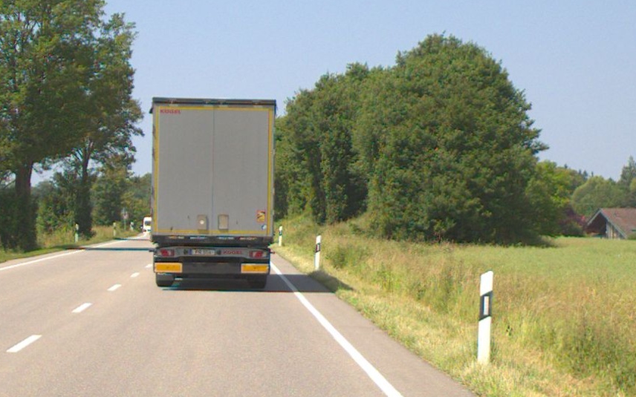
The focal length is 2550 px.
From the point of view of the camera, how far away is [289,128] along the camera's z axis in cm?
5164

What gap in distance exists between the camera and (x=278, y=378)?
79.1ft

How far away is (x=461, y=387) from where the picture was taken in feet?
75.8

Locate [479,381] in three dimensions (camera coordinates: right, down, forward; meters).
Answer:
(1.51, 1.71, 23.85)

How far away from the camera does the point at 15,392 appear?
2163cm

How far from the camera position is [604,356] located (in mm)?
29474

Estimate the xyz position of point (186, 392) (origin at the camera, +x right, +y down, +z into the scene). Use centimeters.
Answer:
(-113, 167, 2192)

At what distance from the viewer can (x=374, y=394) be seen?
22.0m

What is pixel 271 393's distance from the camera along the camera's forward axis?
21.9 metres

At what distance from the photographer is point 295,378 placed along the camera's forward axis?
2413cm

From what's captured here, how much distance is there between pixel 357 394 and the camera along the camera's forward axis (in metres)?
22.0
